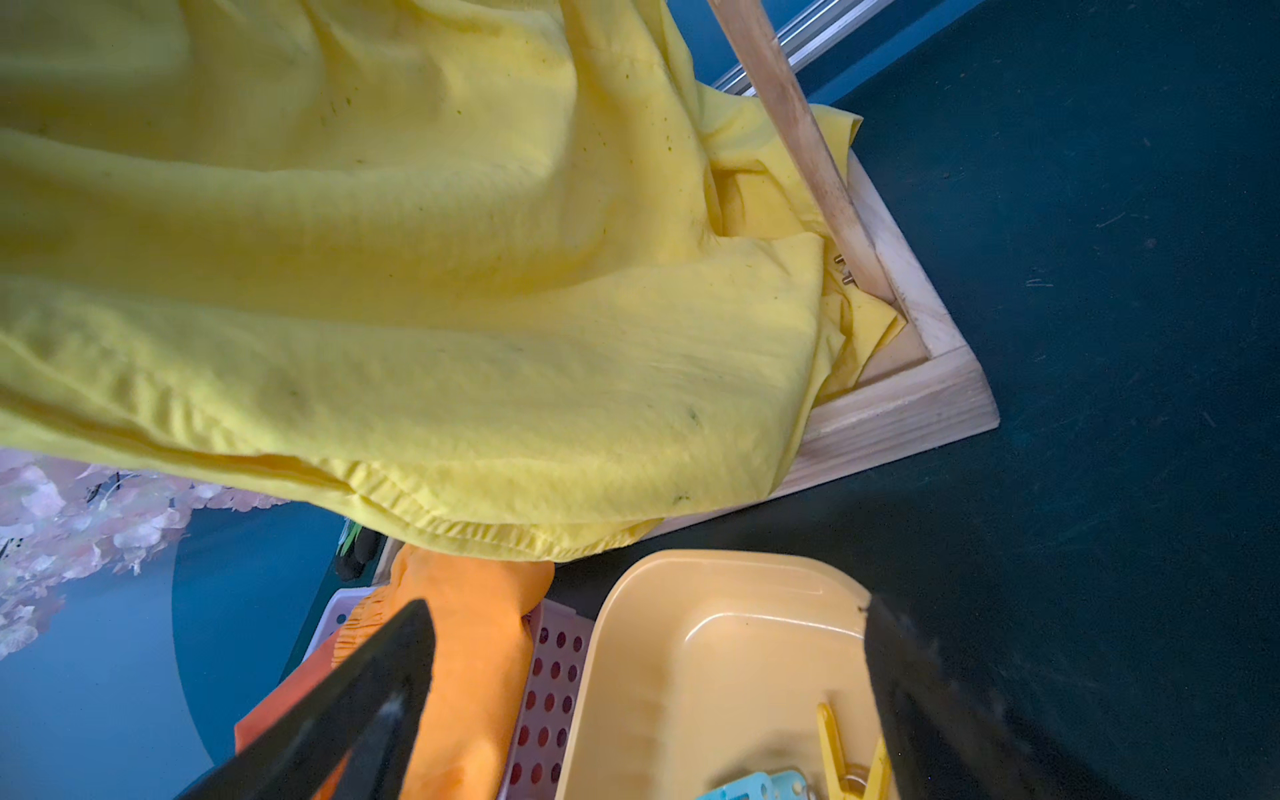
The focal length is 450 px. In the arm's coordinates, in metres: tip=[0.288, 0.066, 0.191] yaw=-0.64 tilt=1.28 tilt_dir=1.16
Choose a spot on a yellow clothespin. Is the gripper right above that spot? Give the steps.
Yellow clothespin: at (833, 757)
Spot straight below the gripper: (896, 727)
Error right in the picture: about -0.027 m
Error up in the picture: about -0.009 m
Picture right, in the arm's axes = (cos(yaw), sin(yaw)) = (cos(-0.64), sin(-0.64)) = (0.802, -0.597)
Picture up, in the arm's axes = (-sin(yaw), cos(yaw)) = (0.597, 0.802)
Move = error right * picture right + error up * picture up = -0.027 * (0.802, -0.597) + (-0.009) * (0.597, 0.802) = (-0.027, 0.009) m
New position = tip + move = (0.288, 0.066) + (-0.027, 0.009) = (0.261, 0.075) m
Length of the move = sqrt((-0.027)^2 + 0.009^2) = 0.028 m
Lined up (within 0.02 m)? 0.028 >= 0.02, so no
